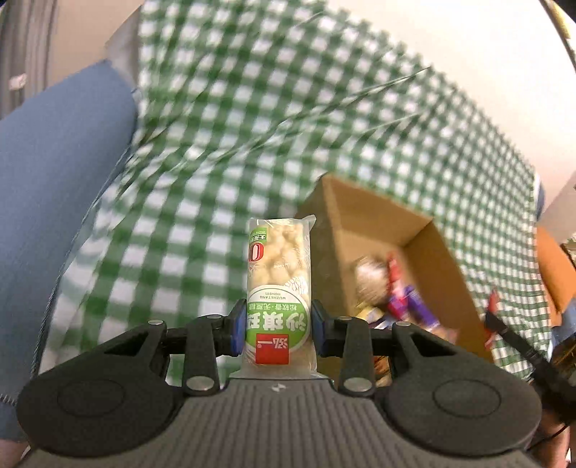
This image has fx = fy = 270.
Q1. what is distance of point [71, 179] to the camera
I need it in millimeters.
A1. 236 millimeters

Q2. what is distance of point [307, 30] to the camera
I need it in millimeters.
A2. 460 millimeters

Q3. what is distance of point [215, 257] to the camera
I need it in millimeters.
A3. 395 millimeters

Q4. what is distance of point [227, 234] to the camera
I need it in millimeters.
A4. 434 millimeters

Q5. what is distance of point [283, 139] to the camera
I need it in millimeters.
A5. 559 millimeters

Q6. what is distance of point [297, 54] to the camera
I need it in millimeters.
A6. 491 millimeters

